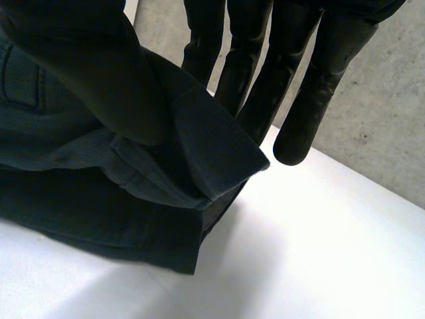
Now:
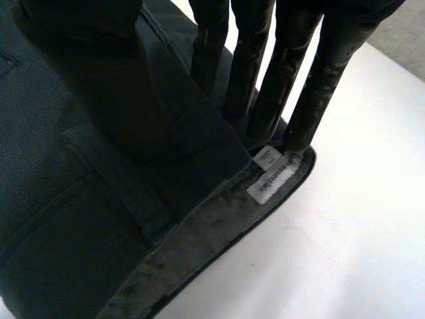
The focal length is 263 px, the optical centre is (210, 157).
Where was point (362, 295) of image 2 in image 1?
out of view
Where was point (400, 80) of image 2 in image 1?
[394, 204]
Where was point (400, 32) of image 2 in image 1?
[378, 159]
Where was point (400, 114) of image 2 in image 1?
[415, 247]
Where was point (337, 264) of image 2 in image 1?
out of view
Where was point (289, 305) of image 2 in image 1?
out of view
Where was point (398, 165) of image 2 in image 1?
out of view
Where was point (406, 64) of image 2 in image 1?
[392, 187]
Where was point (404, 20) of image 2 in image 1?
[378, 149]
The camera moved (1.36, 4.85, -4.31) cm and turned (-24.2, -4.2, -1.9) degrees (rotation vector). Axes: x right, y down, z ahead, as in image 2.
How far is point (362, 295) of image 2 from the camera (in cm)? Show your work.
In image 1: out of view, so can't triangulate
Estimated depth ≈ 20.2 cm
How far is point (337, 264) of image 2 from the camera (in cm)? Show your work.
In image 1: out of view, so can't triangulate
Estimated depth ≈ 21.0 cm
